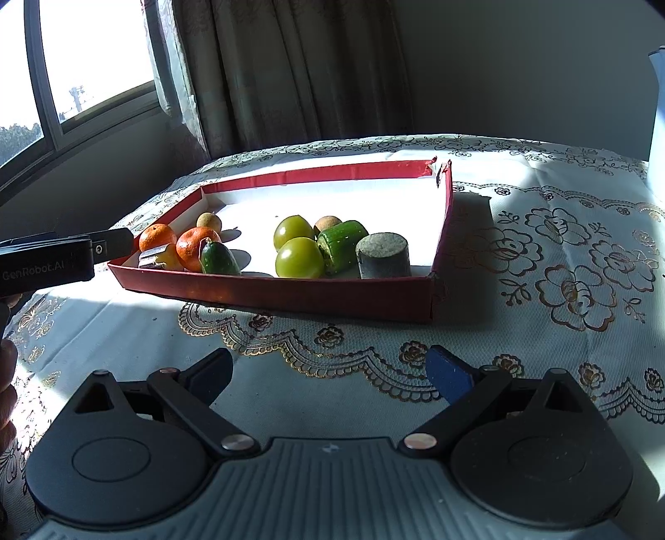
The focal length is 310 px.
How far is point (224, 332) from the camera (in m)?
0.205
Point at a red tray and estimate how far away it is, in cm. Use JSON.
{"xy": [398, 298], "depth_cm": 16.2}
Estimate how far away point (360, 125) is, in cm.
103.7
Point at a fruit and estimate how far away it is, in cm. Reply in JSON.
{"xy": [299, 259], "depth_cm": 20.8}
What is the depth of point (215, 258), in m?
0.227
